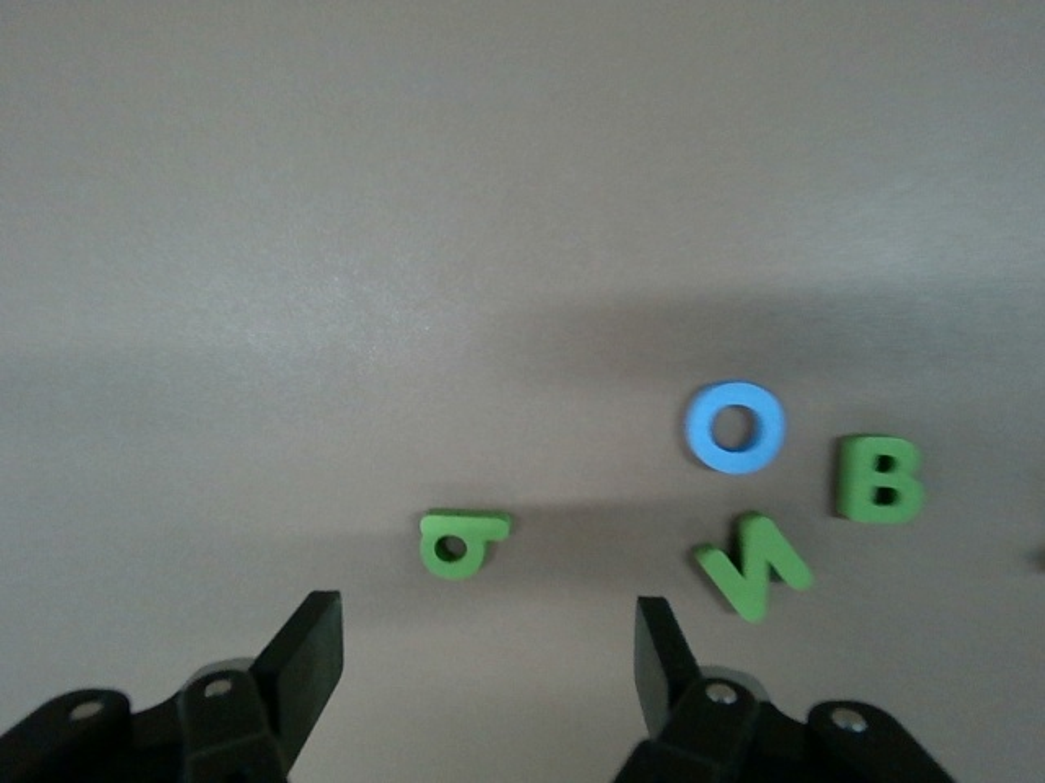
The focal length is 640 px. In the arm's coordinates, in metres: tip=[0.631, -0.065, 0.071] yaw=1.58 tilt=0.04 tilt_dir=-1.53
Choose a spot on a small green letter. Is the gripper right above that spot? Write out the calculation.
Small green letter: at (879, 490)
Spot straight below the gripper: (509, 545)
Offset right in the image ≈ 0.136 m
Offset up in the image ≈ 0.021 m
Image right, in the arm's axes = (cos(yaw), sin(yaw)) = (cos(1.58), sin(1.58)) = (-0.009, 1.000)
Image up, in the arm's axes = (-sin(yaw), cos(yaw)) = (-1.000, -0.009)
Move = offset right × image right + offset up × image up = 0.136 × (-0.009, 1.000) + 0.021 × (-1.000, -0.009) = (-0.022, 0.136) m
Goal = tip + move = (0.631, -0.065) + (-0.022, 0.136) = (0.609, 0.071) m
Distance to move = √((-0.022)² + 0.136²) = 0.138 m
Lined up (within 0.02 m)? 0.138 ≥ 0.02, so no
